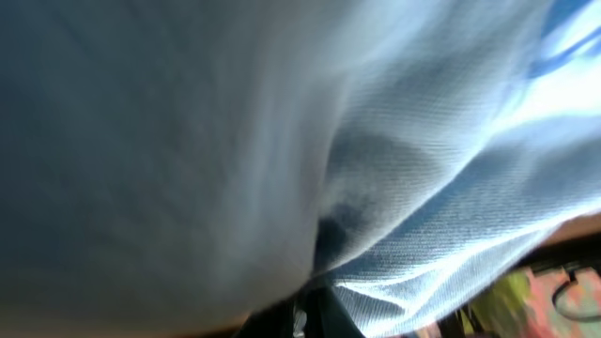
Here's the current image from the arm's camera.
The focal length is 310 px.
I want to know how far point (323, 306) is from the camera. Use centimetres.
=> 6.5 centimeters.
Could you estimate how far point (265, 311) is from the camera? Use centimetres.
=> Approximately 6.3 centimeters.
Now find how far point (265, 311) is from point (279, 302). Use centimetres.
=> I'd say 0.5 centimeters.
Compute the depth of point (317, 299) in camera coordinates. Use centimetres.
=> The camera is 6.8 centimeters from point (317, 299).
Guess how far point (279, 302) is from the lens. Use centimetres.
=> Its depth is about 6.7 centimeters.
What's the depth to point (281, 264)? Use centimetres.
=> Somewhere near 8.1 centimeters.
